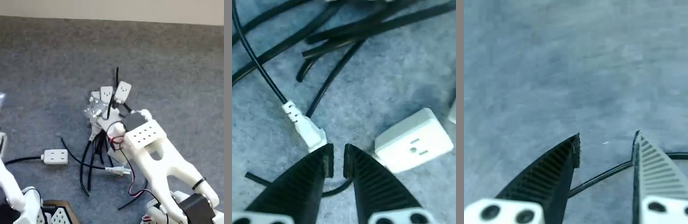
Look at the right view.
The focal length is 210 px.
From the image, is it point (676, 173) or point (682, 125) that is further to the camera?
point (682, 125)

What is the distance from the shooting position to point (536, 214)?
0.243 ft

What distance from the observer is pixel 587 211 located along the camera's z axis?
191 millimetres

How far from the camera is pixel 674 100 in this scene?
0.157 m

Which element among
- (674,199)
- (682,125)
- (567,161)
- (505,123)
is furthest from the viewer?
(505,123)

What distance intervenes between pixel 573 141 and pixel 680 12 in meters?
0.117

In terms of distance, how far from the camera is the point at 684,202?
2.95 inches

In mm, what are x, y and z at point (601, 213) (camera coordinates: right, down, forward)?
(23, 91, 189)

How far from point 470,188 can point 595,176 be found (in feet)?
0.451

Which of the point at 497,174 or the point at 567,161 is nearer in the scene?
the point at 567,161

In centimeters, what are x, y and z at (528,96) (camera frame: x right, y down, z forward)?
(-4.2, -1.4, 19.3)

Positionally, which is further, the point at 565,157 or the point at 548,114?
the point at 548,114

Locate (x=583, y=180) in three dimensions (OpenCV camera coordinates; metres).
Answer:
(0.007, 0.061, 0.189)

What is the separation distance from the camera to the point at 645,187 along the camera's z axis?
8.6 centimetres

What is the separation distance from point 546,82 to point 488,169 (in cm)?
11.1

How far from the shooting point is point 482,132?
0.215 metres

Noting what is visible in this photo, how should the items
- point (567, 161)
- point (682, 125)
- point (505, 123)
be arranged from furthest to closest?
point (505, 123), point (682, 125), point (567, 161)

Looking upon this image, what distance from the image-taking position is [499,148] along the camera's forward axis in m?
0.212

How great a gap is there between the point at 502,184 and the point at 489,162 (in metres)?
0.026

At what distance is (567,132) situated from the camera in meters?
0.187

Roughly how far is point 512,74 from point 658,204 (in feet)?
0.530

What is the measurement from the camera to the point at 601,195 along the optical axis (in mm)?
186

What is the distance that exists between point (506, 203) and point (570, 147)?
0.050 metres
